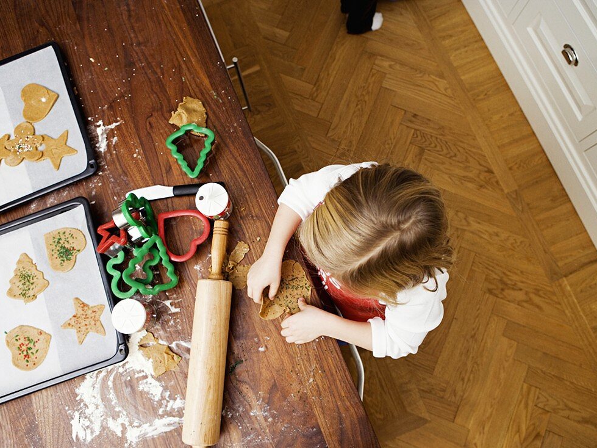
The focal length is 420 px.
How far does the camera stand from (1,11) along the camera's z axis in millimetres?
969

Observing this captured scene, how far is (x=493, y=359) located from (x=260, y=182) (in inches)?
42.7

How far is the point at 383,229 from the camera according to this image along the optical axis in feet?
2.16

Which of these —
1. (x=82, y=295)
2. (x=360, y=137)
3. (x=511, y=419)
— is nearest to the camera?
(x=82, y=295)

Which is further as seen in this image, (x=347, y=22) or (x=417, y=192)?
(x=347, y=22)

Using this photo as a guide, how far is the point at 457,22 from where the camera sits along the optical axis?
5.78ft

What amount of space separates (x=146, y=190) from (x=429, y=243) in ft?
1.75

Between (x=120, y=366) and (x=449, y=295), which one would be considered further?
(x=449, y=295)

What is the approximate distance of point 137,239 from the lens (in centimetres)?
79

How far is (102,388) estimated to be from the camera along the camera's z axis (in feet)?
2.52

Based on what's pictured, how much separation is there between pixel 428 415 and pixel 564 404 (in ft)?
1.47

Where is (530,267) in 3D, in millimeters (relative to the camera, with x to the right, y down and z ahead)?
(830, 156, 1506)

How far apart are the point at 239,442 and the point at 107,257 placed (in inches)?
16.2

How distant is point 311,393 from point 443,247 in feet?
1.12

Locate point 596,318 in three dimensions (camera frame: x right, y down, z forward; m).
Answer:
(1.04, 0.33, 1.46)

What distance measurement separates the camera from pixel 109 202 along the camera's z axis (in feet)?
2.76

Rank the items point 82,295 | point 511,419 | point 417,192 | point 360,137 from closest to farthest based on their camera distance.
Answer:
point 417,192
point 82,295
point 511,419
point 360,137

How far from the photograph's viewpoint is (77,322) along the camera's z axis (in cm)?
78

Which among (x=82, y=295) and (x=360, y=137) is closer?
(x=82, y=295)

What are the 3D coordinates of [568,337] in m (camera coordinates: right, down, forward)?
(0.93, 0.39, 1.44)

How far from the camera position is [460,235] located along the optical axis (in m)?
1.54

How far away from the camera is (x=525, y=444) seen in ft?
4.45

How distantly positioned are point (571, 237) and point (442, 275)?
1038 mm
